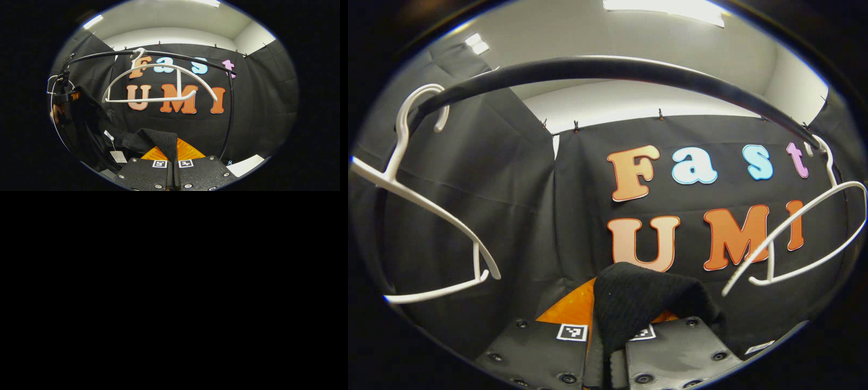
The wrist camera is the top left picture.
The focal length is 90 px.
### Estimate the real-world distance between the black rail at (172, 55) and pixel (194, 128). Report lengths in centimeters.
Looks like 78.4 cm.

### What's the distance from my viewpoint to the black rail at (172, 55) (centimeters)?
Looks like 25.6 cm.

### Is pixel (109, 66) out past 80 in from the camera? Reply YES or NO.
NO

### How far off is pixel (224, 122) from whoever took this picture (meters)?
About 0.751 m from the camera.

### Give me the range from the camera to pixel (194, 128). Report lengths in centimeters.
Roughly 79.4 cm.

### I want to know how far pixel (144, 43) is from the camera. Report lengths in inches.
Pixel (144, 43) sits about 41.9 in away.

